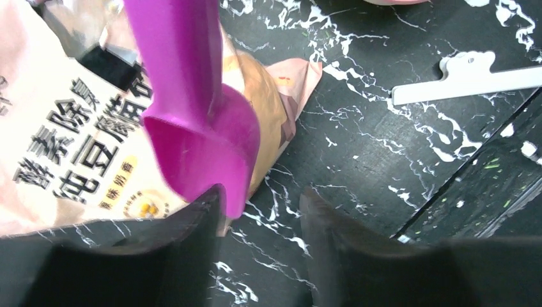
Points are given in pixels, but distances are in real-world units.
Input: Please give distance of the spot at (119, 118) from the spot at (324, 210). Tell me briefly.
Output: Close to 16.6 centimetres.
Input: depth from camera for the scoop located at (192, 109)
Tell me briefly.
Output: Somewhere near 10.2 centimetres.
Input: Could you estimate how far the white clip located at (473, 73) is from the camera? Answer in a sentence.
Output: That's 28.9 centimetres.
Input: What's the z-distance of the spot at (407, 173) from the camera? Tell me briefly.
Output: Looks like 32.5 centimetres.
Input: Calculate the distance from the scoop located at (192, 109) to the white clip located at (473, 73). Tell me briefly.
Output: Roughly 31.7 centimetres.
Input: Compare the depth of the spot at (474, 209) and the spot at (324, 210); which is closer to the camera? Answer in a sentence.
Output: It's the spot at (324, 210).
